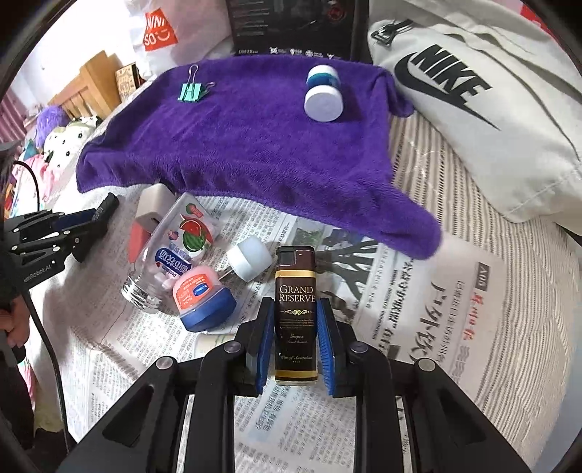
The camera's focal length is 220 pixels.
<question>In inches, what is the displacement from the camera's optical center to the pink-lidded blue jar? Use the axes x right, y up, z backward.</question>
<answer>(-2.1, -1.2, -4.7)</answer>
